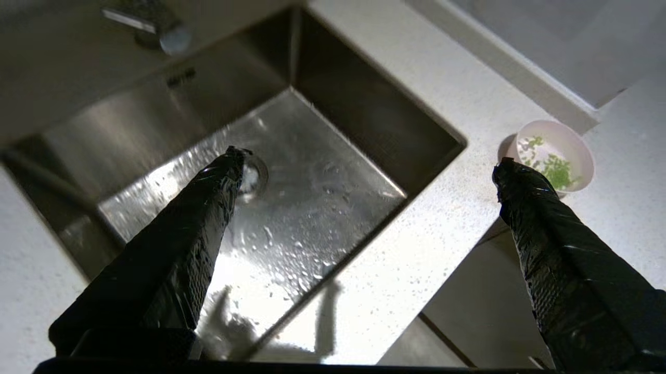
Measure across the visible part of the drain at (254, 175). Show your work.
Real size ≈ 9.0 cm
Opposite edges: (250, 200), (258, 157)
Size in pixels = sqrt((258 - 250)^2 + (200 - 157)^2) = 44 px
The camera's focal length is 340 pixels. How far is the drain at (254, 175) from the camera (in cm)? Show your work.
Depth = focal length * real size / size in pixels = 340 * 9.0 / 44 = 69.5 cm
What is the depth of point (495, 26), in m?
0.554
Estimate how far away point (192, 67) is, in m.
0.539
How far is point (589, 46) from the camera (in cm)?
48.2
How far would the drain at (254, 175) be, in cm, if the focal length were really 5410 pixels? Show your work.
Depth = focal length * real size / size in pixels = 5410 * 9.0 / 44 = 1106.6 cm
